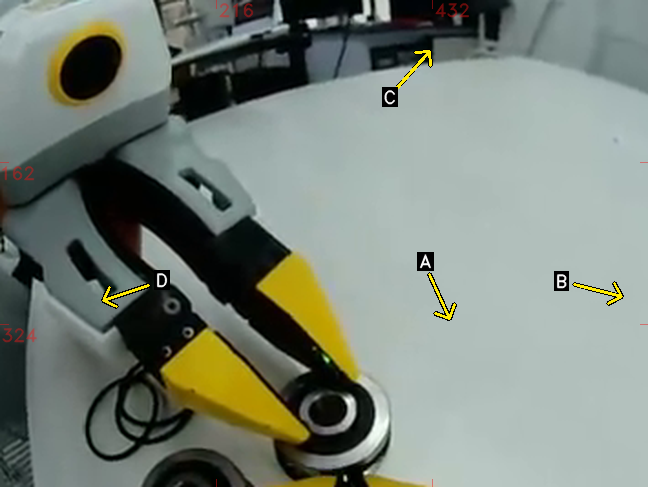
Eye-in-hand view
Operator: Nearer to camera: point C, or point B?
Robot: point B
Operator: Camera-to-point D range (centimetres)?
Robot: approximately 10.4 cm
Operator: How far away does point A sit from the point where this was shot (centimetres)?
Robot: approximately 17.2 cm
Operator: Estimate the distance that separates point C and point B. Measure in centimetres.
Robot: approximately 217.4 cm
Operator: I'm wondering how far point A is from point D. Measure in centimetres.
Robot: approximately 14.6 cm
